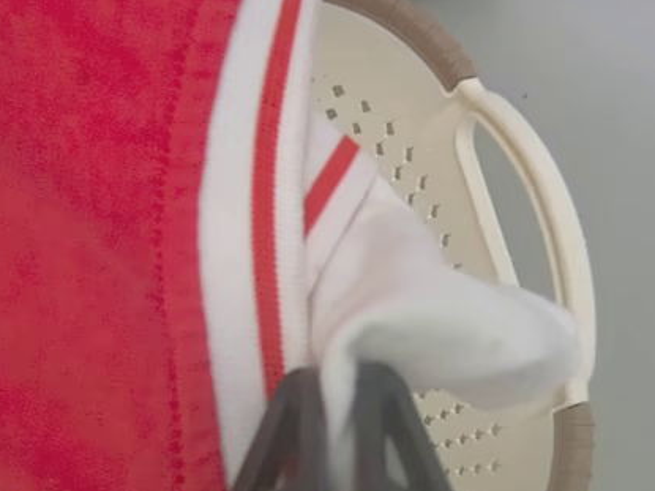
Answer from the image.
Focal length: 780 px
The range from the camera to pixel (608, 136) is 44.7 cm.
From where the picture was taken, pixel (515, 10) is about 46.6 cm away.
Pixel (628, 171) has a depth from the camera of 44.1 cm.
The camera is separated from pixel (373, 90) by 32.4 cm.
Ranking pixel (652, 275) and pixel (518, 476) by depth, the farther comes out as pixel (652, 275).
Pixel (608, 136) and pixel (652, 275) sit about 8.4 cm from each other.
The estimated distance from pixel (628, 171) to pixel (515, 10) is 11.5 cm.
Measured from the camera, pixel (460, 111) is 30.0 cm away.
